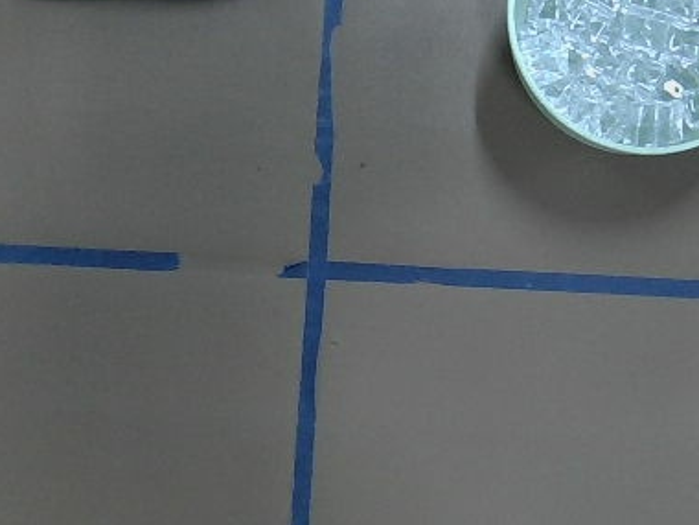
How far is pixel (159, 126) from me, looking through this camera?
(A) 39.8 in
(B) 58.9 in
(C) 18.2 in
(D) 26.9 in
C
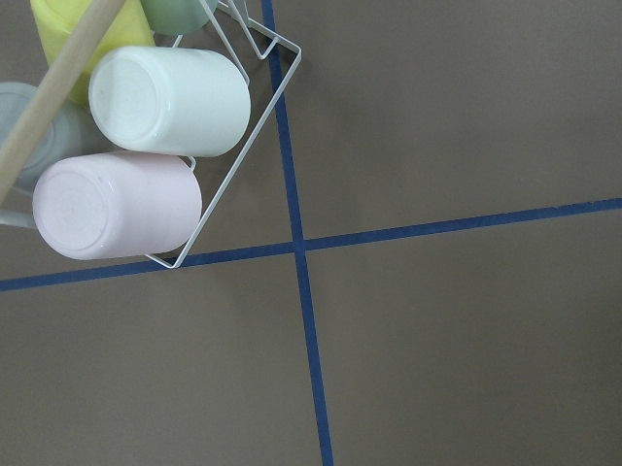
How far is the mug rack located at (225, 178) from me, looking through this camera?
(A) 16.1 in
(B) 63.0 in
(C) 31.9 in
A
